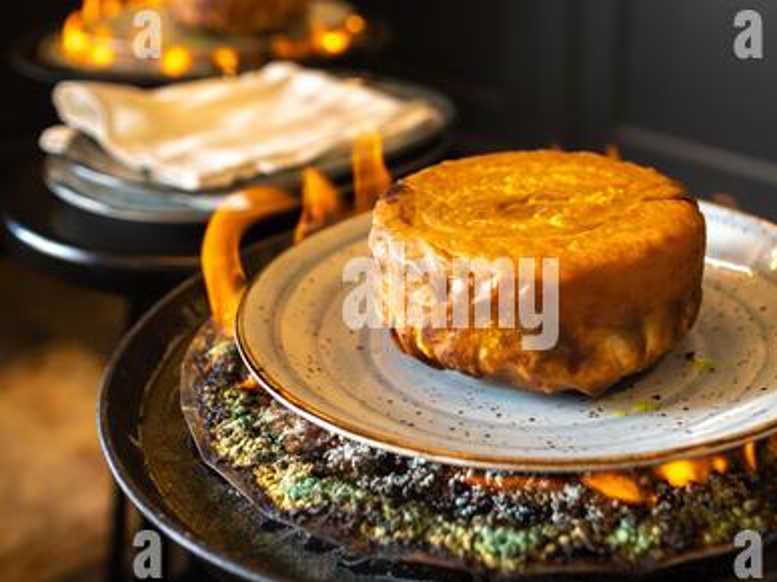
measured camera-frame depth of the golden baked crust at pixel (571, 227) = 0.76 meters
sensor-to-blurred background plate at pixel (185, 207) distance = 1.04 meters
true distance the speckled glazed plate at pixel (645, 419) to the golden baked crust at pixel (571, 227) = 0.09 meters
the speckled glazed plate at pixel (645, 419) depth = 0.73 meters
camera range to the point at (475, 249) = 0.74 meters
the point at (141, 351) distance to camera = 0.83 meters
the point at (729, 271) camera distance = 0.84 meters
